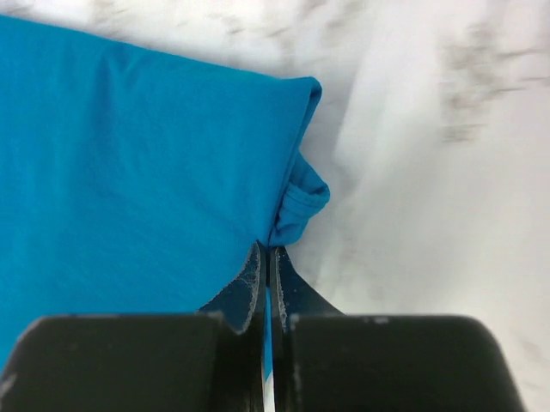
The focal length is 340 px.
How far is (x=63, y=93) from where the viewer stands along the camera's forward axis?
17.7 centimetres

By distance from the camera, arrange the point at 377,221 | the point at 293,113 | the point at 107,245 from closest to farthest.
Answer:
the point at 293,113
the point at 377,221
the point at 107,245

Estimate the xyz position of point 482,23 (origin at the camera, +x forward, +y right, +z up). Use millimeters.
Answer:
(142, 90, 79)

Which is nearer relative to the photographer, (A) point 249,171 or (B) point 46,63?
(A) point 249,171

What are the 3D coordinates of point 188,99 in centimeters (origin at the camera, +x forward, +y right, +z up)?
(15.9, -4.0, 5.1)

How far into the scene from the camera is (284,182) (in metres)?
0.147

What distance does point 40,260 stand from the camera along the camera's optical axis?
19.6 centimetres

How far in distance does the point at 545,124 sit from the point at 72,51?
0.228 m

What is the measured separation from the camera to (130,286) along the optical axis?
0.184m

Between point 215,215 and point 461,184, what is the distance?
0.117m

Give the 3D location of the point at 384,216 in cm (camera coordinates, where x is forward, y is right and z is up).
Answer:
(16.3, 5.4, -0.5)

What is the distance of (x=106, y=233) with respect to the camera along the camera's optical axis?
0.184 meters

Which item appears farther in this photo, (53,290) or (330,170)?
(53,290)

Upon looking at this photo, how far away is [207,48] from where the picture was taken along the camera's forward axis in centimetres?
16.9

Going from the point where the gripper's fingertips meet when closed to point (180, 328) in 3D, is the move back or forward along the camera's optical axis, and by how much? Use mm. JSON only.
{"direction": "back", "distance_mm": 116}

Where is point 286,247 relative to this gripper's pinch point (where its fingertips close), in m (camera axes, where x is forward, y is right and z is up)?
(0.027, 0.009, -0.001)

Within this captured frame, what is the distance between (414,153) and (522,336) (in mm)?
101

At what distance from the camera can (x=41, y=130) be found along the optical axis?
184 millimetres

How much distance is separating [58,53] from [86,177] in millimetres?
66

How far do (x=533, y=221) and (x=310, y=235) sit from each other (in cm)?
10.1

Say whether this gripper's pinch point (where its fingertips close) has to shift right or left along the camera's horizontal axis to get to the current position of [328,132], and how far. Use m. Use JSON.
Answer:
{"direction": "right", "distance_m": 0.029}

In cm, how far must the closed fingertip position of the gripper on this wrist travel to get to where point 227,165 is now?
4.6

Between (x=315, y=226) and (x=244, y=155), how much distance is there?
0.051 meters

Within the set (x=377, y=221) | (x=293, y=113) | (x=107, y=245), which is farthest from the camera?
(x=107, y=245)

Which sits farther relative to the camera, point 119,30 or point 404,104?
point 119,30

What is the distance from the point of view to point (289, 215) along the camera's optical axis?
0.150m

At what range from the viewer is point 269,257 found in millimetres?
130
